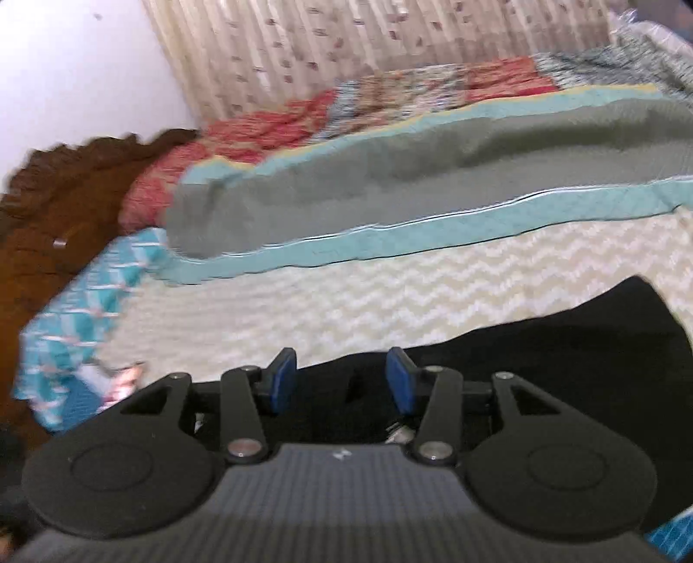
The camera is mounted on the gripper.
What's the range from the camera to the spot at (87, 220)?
That's 34.9 in.
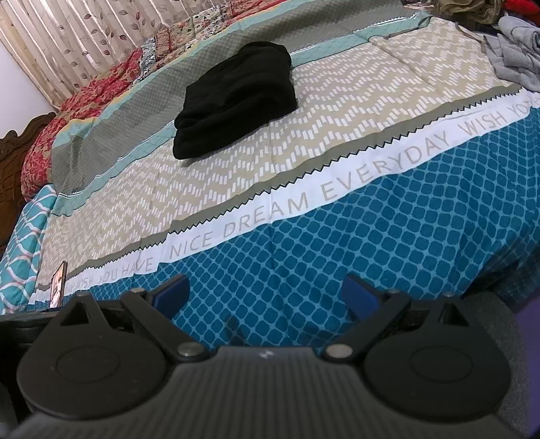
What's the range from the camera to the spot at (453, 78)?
That's 8.5 in.
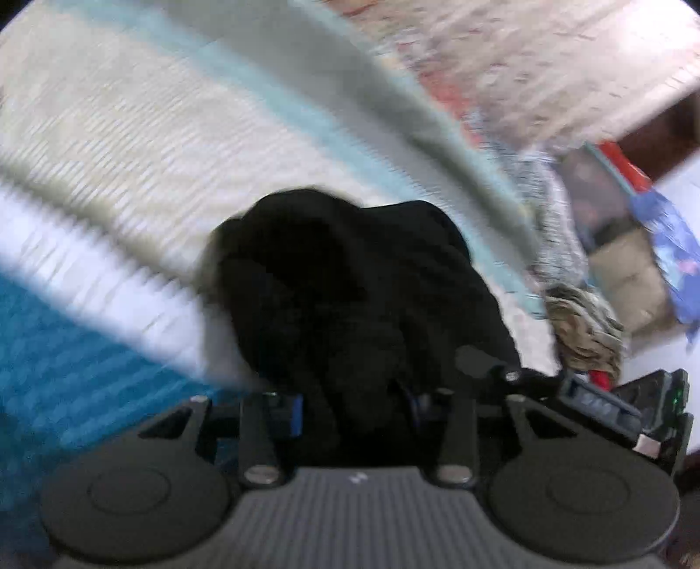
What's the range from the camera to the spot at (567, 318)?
That's 26.4 in.
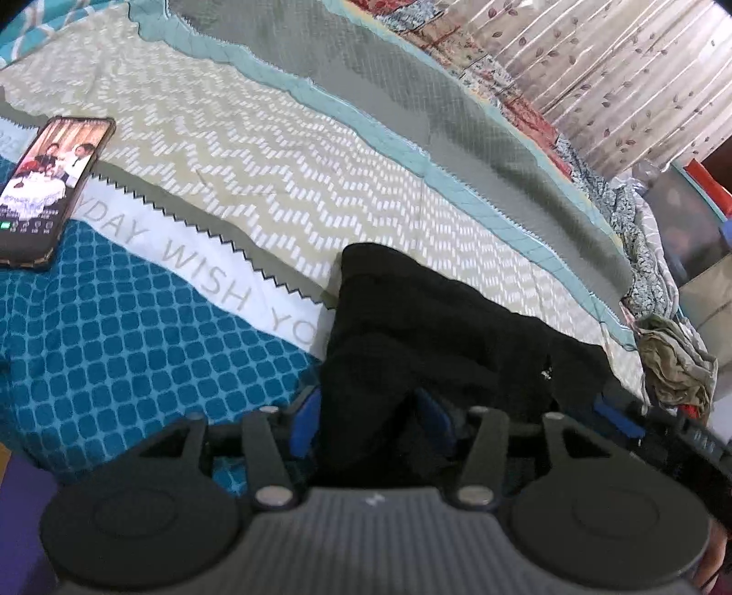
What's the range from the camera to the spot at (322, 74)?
That's 18.0 in.
